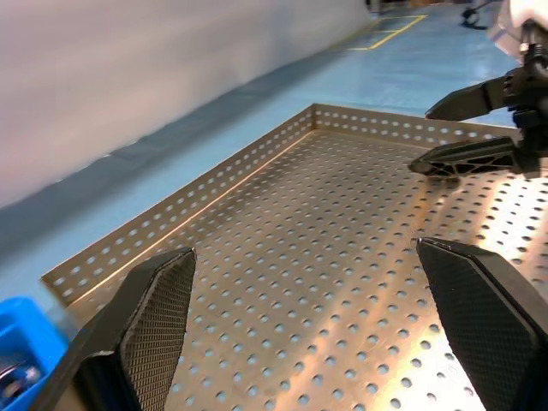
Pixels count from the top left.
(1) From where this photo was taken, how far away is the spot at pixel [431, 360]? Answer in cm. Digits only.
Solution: 22.7
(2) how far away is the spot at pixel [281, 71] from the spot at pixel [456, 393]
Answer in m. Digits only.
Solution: 0.771
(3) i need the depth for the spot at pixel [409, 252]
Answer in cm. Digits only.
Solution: 30.3
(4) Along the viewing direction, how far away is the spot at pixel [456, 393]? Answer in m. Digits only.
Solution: 0.211
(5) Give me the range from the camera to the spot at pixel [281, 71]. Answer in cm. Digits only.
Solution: 82.6
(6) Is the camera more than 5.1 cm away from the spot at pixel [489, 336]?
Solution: yes
